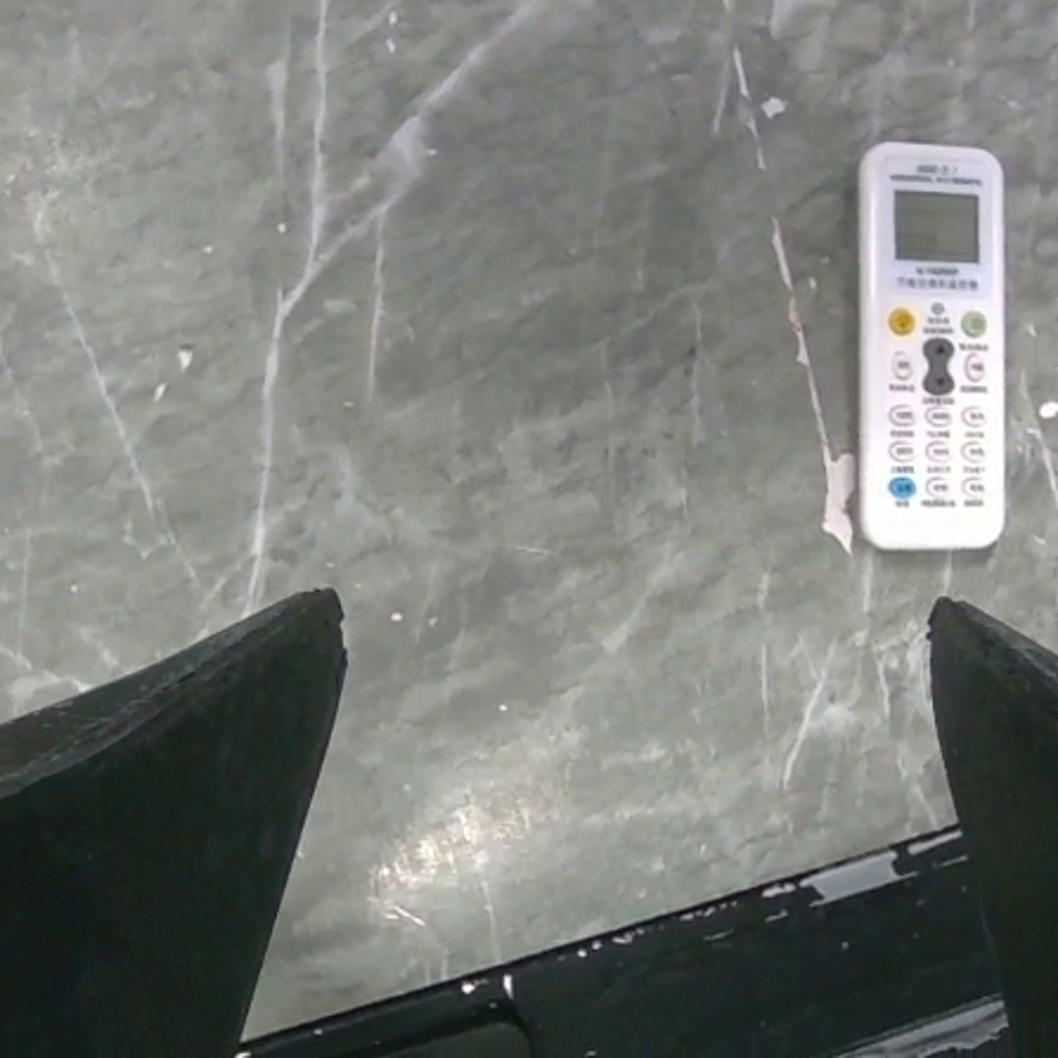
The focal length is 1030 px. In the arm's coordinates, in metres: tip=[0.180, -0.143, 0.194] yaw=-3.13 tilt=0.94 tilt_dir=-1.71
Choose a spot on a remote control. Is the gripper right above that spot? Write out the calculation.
Remote control: at (931, 188)
Going straight down, the gripper lands at: (538, 570)
Gap right in the image ≈ 0.122 m
Gap up in the image ≈ 0.125 m
Image right, in the arm's axes = (cos(yaw), sin(yaw)) = (cos(-3.13), sin(-3.13)) = (-1.000, -0.012)
Image up, in the arm's axes = (-sin(yaw), cos(yaw)) = (0.012, -1.000)
Move = gap right × image right + gap up × image up = 0.122 × (-1.000, -0.012) + 0.125 × (0.012, -1.000) = (-0.120, -0.126) m
Goal = tip + move = (0.180, -0.143) + (-0.120, -0.126) = (0.060, -0.269) m
Distance to move = √((-0.120)² + (-0.126)²) = 0.174 m
Lined up (within 0.02 m)? 0.174 ≥ 0.02, so no
